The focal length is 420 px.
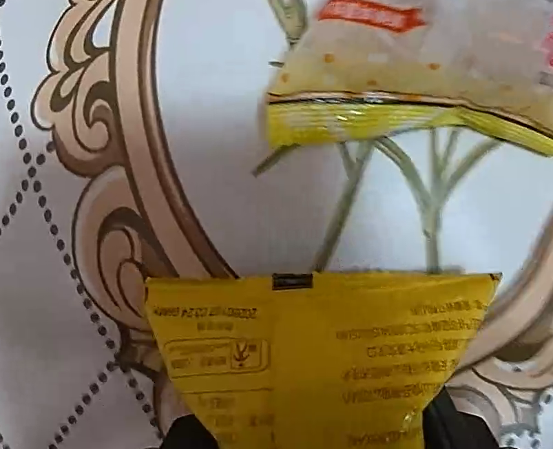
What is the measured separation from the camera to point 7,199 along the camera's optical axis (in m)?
0.093

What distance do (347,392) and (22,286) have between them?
8.2cm

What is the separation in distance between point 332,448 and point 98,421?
60 millimetres

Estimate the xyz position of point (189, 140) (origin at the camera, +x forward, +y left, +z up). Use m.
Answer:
(0.092, 0.020, 0.019)

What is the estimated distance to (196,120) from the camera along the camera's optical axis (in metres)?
0.092

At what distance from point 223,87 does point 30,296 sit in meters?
0.069

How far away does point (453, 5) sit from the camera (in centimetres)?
8.8

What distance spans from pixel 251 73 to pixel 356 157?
1.20 inches

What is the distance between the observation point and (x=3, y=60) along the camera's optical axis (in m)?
0.092

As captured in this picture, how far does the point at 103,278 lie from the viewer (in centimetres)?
9.3

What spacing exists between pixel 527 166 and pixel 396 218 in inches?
1.50

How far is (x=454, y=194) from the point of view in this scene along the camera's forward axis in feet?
0.301

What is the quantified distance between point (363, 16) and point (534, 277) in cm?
7.6

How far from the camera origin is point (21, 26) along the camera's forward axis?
0.092m

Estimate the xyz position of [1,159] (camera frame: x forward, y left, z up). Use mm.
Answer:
(93, 72, 18)

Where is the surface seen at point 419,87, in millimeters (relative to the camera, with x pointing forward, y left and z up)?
(90, -32, 32)

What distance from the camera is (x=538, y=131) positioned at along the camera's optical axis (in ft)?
0.296

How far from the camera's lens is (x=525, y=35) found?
88 millimetres
